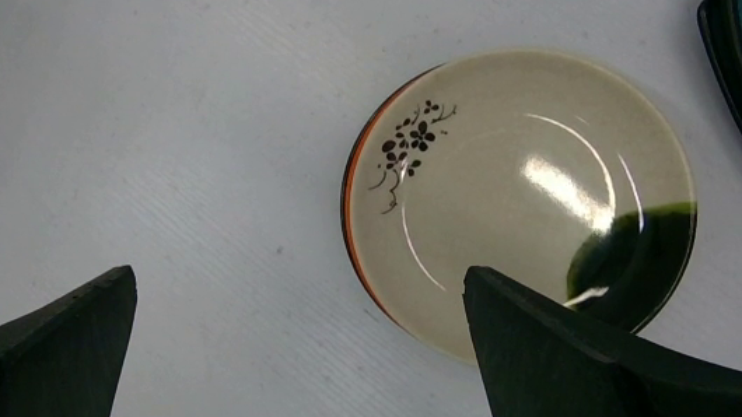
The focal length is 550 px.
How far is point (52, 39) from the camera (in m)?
0.362
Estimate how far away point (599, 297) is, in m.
0.250
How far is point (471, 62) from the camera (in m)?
0.266
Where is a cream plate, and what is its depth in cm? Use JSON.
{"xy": [522, 163], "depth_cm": 27.8}
